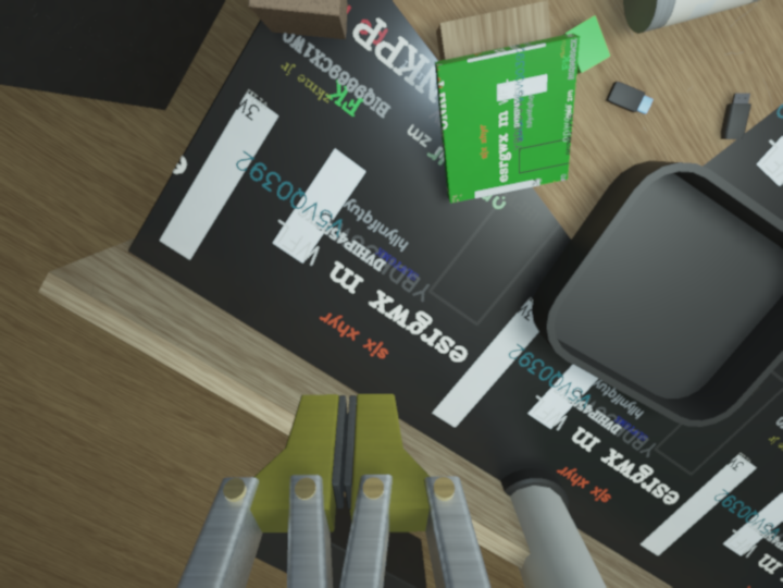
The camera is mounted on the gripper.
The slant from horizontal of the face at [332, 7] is 1 deg.
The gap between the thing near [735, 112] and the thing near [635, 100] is 73 mm.
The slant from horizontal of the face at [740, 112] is 0 deg.
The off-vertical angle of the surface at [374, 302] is 90 deg.
